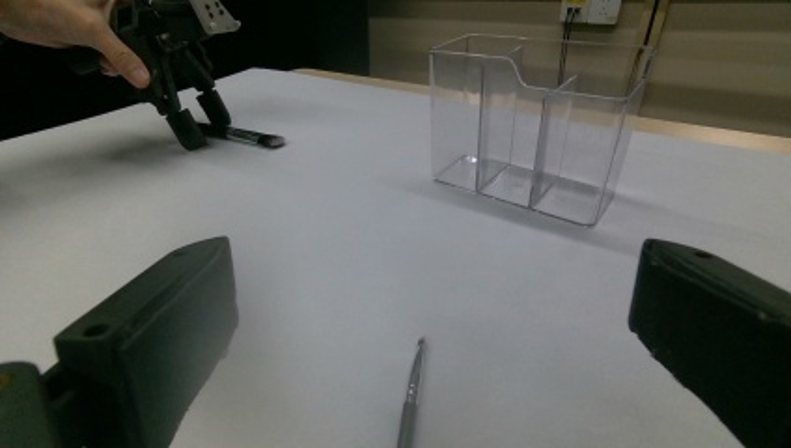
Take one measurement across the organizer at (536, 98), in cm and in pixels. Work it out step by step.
Physical span ≈ 11.7 cm
Edge pixels: (529, 207), (543, 40)
Apparent span = √((543 - 529)² + (207 - 40)²) = 168 px
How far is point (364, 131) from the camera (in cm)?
42.5
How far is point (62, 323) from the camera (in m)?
0.22
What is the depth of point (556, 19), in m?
1.32
